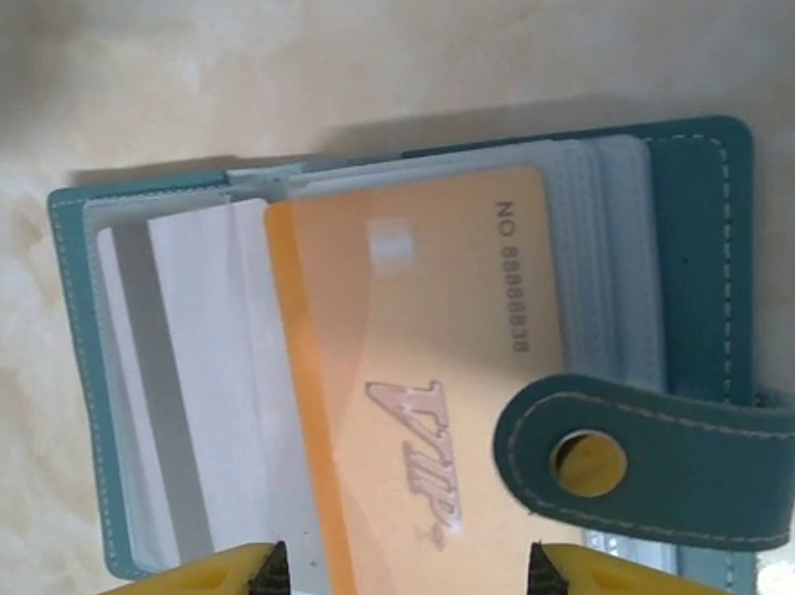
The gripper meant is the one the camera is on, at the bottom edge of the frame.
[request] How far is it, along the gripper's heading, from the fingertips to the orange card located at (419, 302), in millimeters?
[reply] 42 mm.
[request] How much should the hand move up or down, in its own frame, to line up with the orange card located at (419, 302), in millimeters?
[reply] Up: 21 mm.
